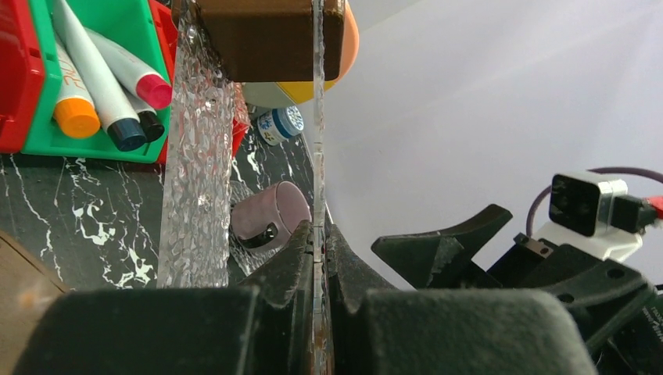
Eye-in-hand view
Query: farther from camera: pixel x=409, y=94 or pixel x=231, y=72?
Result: Pixel x=409, y=94.
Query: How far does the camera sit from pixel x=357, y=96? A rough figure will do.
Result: Approximately 846 mm.
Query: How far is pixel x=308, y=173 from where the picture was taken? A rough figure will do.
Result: Approximately 783 mm.
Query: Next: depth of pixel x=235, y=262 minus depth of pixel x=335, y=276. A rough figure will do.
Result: Approximately 380 mm.
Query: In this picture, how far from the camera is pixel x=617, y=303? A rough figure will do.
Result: Approximately 182 mm.
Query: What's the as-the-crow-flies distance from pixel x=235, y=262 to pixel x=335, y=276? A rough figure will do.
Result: Approximately 407 mm.
